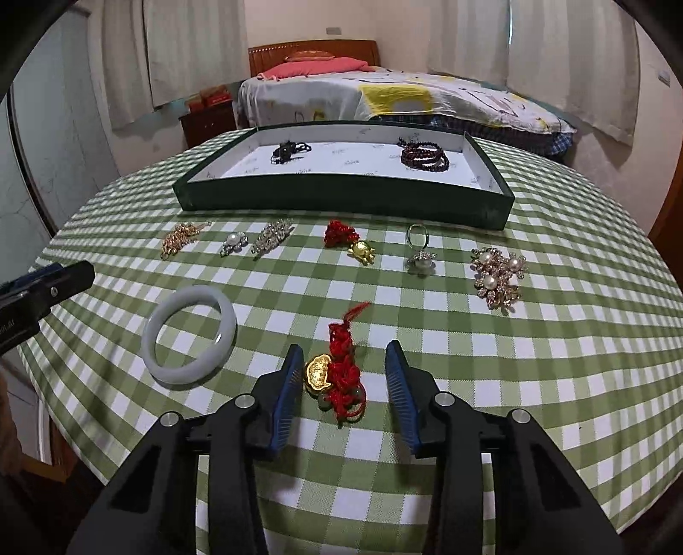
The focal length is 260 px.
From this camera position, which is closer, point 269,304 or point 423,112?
point 269,304

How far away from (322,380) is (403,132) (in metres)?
0.354

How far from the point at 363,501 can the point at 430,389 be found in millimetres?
57

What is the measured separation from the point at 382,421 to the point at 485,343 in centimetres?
7.2

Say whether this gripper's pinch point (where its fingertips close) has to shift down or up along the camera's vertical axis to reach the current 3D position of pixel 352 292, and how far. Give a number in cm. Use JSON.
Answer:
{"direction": "up", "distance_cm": 3.3}

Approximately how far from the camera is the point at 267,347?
135mm

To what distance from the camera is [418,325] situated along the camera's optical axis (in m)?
0.140

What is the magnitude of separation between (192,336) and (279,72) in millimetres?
2268

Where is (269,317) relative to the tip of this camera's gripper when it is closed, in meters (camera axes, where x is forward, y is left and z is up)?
(0.019, 0.045, 0.018)

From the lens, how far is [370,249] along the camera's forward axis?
0.579 ft

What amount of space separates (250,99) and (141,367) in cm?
203.2

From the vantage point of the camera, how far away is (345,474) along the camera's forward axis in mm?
90

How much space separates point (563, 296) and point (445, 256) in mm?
101

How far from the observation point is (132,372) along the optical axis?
0.120 metres

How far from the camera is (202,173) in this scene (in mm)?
265

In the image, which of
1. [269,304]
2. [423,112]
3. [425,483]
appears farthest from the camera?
[423,112]

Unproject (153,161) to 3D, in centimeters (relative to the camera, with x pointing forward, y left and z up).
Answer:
(181.2, 184.9, 120.3)

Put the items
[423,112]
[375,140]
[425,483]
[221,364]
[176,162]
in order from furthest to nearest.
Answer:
[423,112] > [176,162] > [375,140] > [221,364] > [425,483]

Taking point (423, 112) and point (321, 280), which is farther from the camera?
point (423, 112)

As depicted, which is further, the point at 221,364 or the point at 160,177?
the point at 160,177

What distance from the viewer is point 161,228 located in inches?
9.06

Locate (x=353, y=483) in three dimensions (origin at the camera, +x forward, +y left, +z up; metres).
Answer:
(0.087, -0.004, -0.083)

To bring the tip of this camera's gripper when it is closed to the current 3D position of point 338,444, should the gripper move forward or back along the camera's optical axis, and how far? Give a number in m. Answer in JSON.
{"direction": "back", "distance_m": 0.029}

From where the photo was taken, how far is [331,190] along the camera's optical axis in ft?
0.666

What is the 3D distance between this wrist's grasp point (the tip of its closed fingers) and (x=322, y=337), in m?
0.017

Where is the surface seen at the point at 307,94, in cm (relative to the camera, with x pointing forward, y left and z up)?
(70.4, 12.4, 64.5)

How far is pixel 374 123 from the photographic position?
1.079 feet
